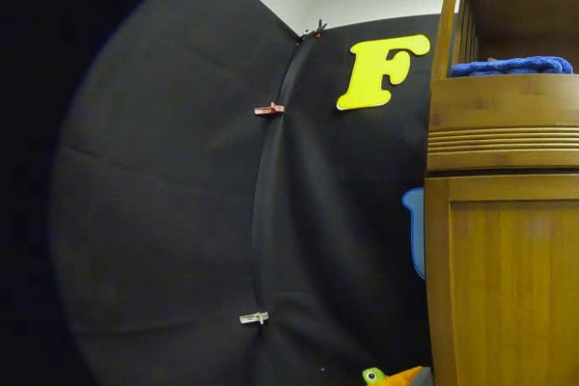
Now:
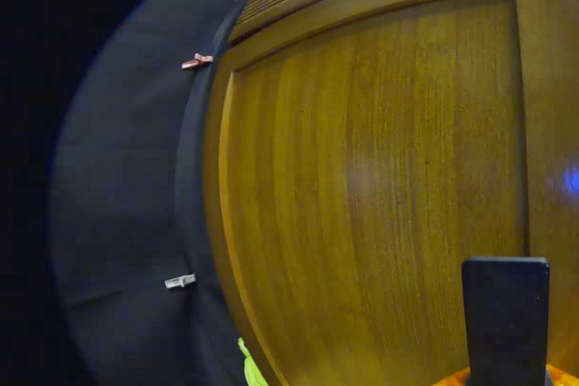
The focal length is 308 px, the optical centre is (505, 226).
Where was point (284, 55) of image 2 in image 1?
[499, 205]
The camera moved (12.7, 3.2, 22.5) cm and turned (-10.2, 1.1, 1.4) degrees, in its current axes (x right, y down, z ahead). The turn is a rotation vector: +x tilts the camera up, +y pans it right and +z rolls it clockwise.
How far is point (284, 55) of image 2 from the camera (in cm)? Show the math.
Same point in image 1: (499, 205)
Lens distortion: too large to triangulate
Depth by eye: about 12.9 cm
